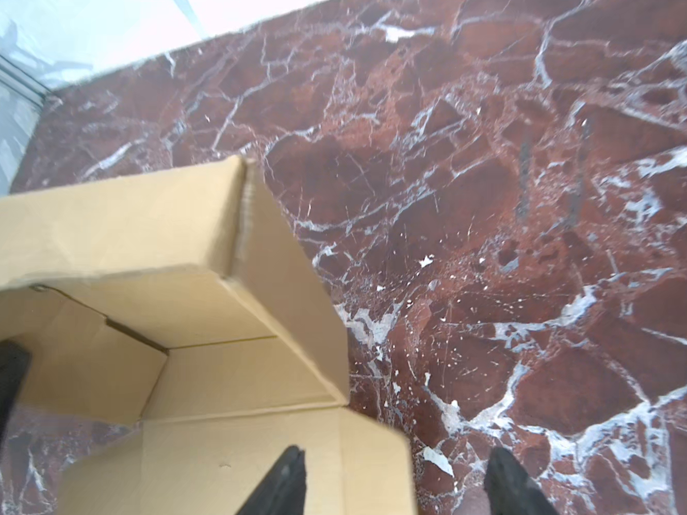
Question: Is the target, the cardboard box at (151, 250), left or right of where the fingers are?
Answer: left

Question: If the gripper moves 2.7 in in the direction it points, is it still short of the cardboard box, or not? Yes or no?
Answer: No

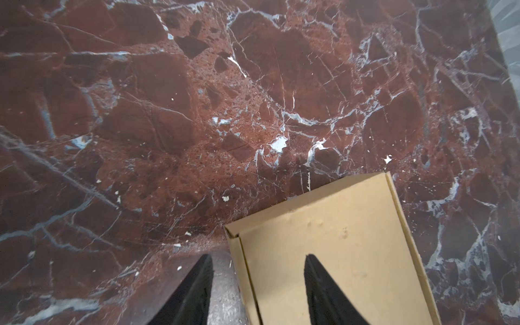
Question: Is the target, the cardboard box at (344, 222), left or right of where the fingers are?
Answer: right

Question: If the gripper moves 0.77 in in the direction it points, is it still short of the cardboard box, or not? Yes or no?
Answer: Yes

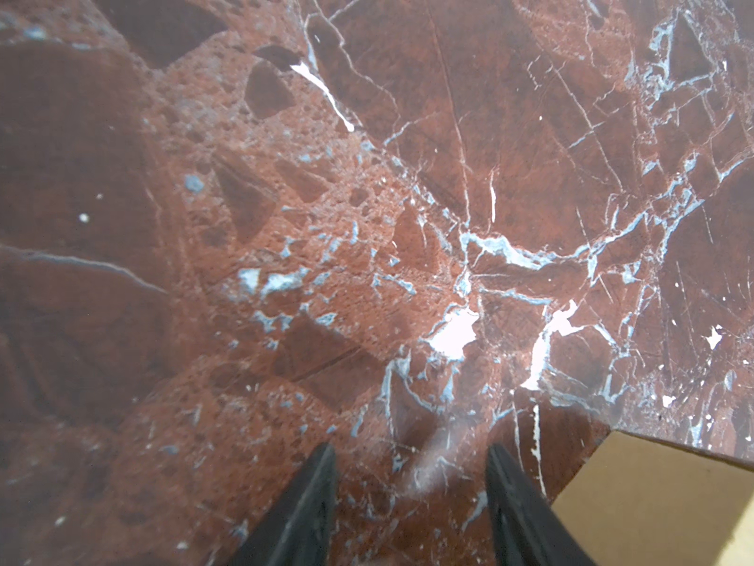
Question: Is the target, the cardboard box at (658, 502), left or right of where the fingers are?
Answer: right

